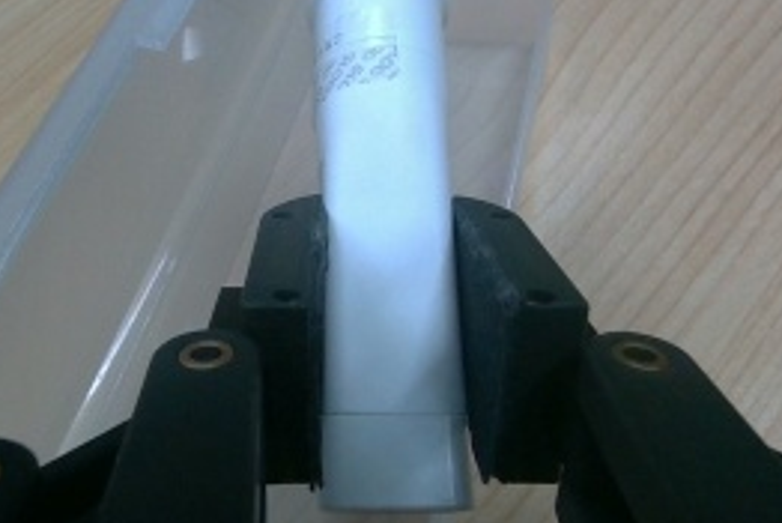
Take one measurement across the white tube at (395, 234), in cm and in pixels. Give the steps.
Real size ≈ 1.8 cm
Opposite edges: (330, 236), (450, 233)
Size in pixels = √((450 − 330)² + (236 − 233)²) = 120 px
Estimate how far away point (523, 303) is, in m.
0.073
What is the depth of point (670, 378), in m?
0.068
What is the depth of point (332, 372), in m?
0.090
